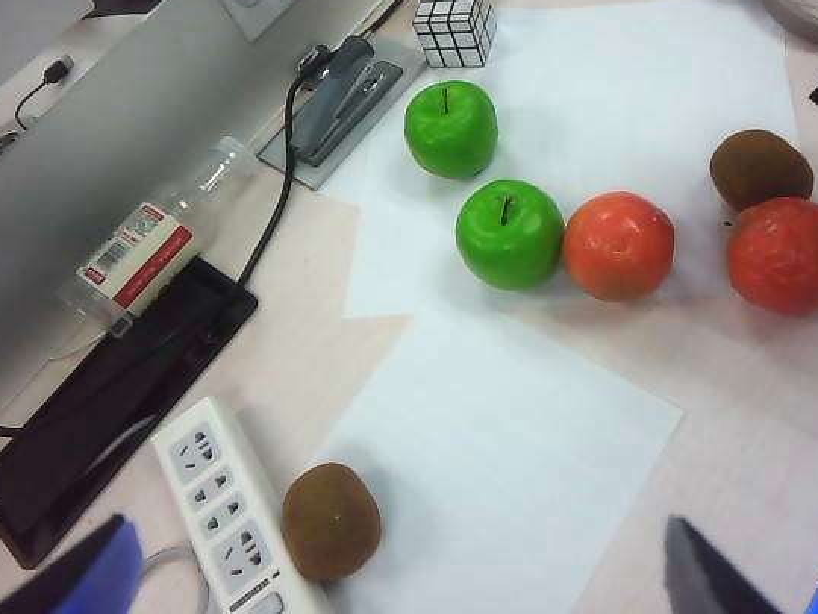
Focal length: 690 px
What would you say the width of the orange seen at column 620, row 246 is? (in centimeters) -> 7.5 centimeters.
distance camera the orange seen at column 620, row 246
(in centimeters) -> 45.1 centimeters.
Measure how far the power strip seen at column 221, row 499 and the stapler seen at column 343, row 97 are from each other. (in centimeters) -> 36.7 centimeters.
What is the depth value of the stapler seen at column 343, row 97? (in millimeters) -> 654 millimeters.
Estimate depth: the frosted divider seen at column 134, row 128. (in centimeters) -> 60.0 centimeters.
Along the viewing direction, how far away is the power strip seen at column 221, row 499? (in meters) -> 0.476 meters.
